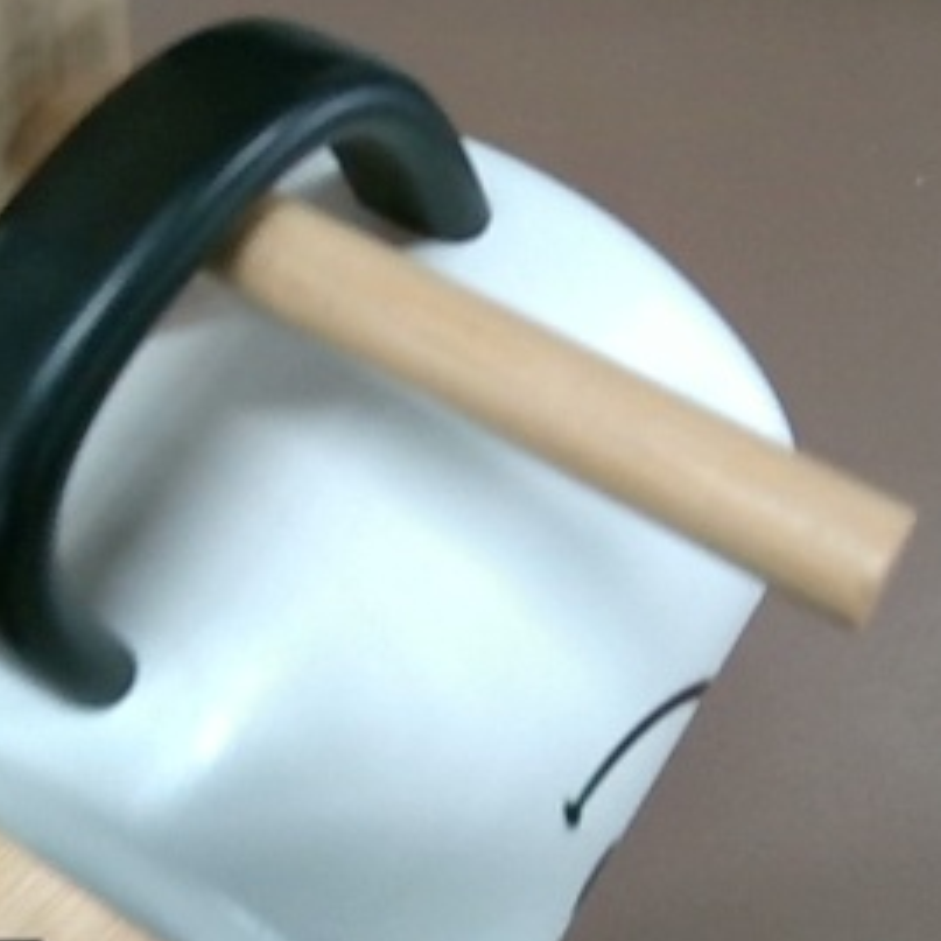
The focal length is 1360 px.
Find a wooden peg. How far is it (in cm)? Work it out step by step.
Position in the image: (557, 411)
Endpoints: (240, 246), (894, 573)
Apparent span = √((894 - 240)² + (573 - 246)²) = 731 px
Actual span ≈ 5.6 cm
Distance = focal length · actual span / apparent span = 1360 · 5.6 / 731 = 10.4 cm
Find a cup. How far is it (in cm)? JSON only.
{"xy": [421, 669], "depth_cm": 12.9}
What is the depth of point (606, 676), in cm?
14.2
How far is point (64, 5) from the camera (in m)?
0.106
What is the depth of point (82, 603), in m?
0.114
